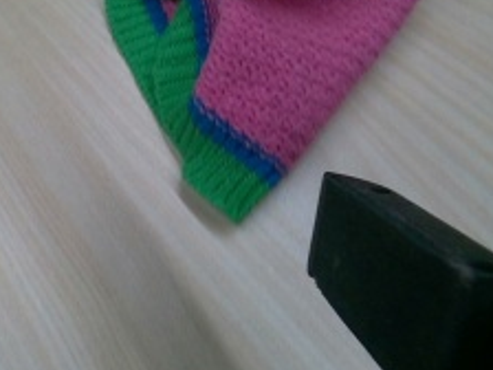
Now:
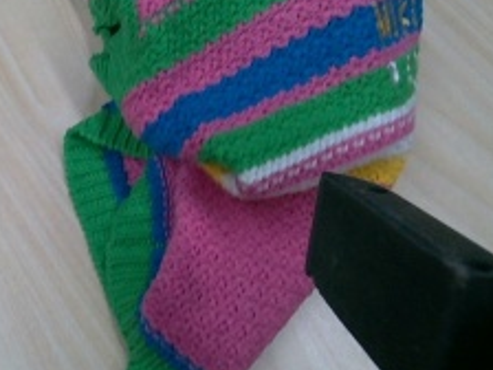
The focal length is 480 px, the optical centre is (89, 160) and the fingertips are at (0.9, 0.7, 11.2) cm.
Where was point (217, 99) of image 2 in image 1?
out of view
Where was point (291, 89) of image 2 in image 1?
out of view
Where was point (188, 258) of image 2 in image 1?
[235, 37]
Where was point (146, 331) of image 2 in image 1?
[200, 113]
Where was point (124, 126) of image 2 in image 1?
out of view
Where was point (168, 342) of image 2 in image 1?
[222, 119]
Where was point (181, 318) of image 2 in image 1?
[233, 94]
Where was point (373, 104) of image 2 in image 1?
out of view
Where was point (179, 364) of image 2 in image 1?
[235, 143]
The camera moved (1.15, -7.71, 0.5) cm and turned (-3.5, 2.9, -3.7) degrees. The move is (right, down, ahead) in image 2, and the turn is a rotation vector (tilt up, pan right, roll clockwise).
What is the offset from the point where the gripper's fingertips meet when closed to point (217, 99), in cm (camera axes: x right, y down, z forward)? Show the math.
Same point in image 1: out of view, so can't triangulate
Depth ≈ 15.3 cm
Right of the camera = (x - centre x) · depth / focal length = (217 - 89) · 15.3 / 480 = 4.1 cm
Down from the camera = (y - centre y) · depth / focal length = (99 - 160) · 15.3 / 480 = -1.9 cm
Offset = (right, down, depth) - fingertips = (4.1, -1.9, 15.3) - (0.9, 0.7, 11.2) = (3.2, -2.6, 4.1) cm
Between the fingers? no
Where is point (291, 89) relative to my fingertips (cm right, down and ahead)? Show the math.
Same point in image 1: out of view, so can't triangulate
Depth ≈ 15.3 cm
Right of the camera = (x - centre x) · depth / focal length = (291 - 89) · 15.3 / 480 = 6.4 cm
Down from the camera = (y - centre y) · depth / focal length = (89 - 160) · 15.3 / 480 = -2.3 cm
Offset = (right, down, depth) - fingertips = (6.4, -2.3, 15.3) - (0.9, 0.7, 11.2) = (5.5, -3.0, 4.1) cm
Between the fingers? no
